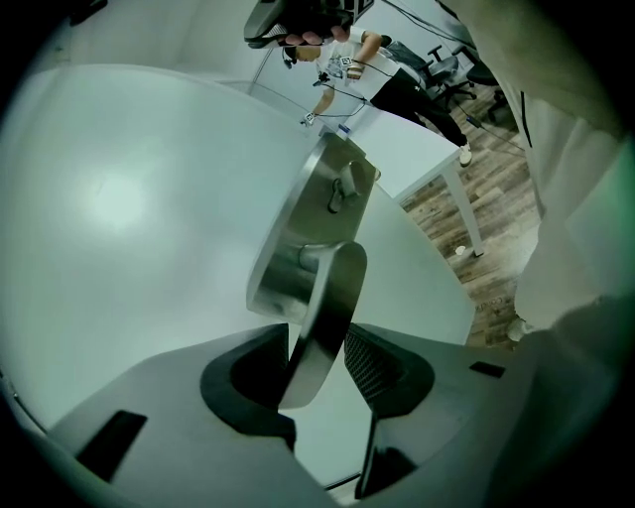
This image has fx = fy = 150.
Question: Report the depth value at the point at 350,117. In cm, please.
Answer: 153.3 cm

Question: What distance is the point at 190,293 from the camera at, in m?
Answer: 0.324 m

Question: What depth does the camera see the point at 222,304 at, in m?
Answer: 0.366 m

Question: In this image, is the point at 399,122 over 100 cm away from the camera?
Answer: no

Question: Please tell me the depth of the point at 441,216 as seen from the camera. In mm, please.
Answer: 907 mm

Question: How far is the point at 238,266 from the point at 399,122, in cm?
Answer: 96.2 cm

